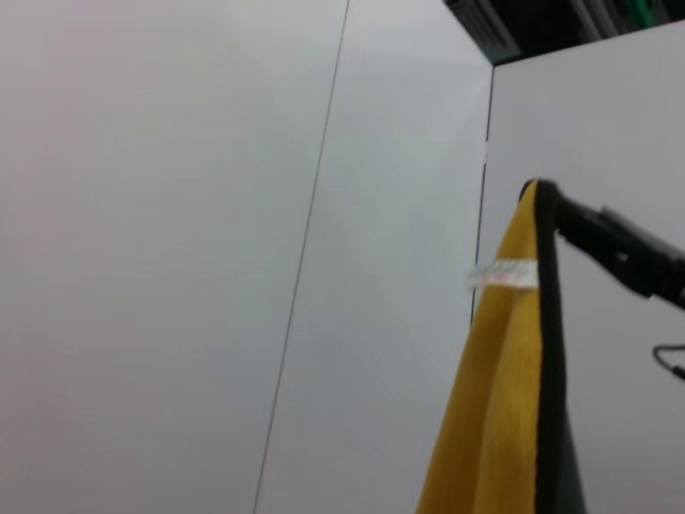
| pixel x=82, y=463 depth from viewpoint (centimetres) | 50.3 |
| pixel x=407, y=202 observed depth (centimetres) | 92.6 |
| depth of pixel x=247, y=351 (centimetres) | 65.1 |
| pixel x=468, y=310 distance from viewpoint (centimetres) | 101.8 |
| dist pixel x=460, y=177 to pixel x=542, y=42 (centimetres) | 260.4 |
